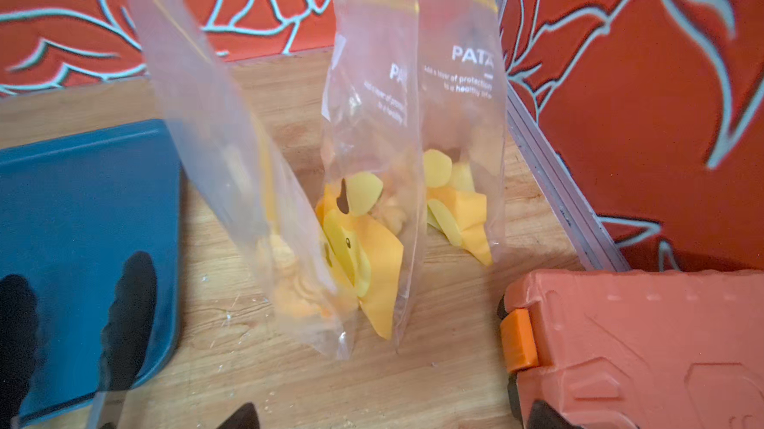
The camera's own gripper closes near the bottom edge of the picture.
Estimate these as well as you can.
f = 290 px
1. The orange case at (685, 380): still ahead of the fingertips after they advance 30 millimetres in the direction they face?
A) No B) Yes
B) Yes
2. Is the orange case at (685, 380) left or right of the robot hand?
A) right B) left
A) right
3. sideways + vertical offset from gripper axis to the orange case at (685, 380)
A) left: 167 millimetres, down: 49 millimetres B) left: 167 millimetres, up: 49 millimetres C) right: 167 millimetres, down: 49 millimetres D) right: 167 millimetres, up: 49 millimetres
C) right: 167 millimetres, down: 49 millimetres
